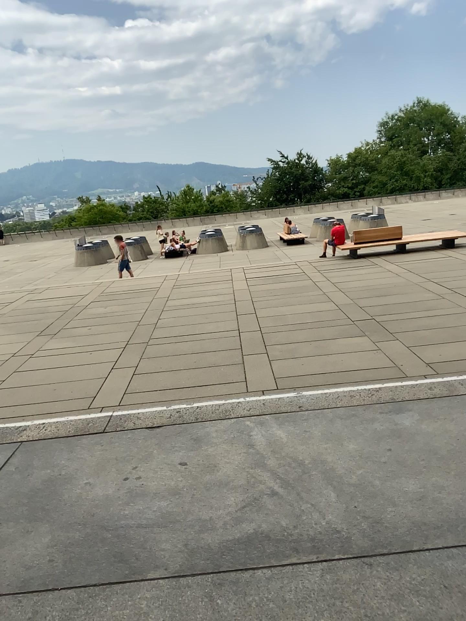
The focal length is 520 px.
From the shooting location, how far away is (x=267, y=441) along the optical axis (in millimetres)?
2988

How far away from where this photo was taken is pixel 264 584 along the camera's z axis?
1896 mm

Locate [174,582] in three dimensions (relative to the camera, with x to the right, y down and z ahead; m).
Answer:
(-0.23, 1.04, 1.96)

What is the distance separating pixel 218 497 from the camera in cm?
248

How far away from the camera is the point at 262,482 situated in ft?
8.43

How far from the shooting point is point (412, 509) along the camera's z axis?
2.23 m

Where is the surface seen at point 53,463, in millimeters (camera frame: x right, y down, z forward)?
(-1041, 893, 2975)

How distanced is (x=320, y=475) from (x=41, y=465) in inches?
62.5

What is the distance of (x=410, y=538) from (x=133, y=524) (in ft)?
3.92

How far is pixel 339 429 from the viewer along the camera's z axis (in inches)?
120

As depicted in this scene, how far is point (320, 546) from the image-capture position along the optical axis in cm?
207

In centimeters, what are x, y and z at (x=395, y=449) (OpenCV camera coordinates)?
(86, 75, 276)

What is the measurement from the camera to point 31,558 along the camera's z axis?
7.14 ft

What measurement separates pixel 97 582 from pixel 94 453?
1.10m

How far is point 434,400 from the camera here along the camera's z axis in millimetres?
3367
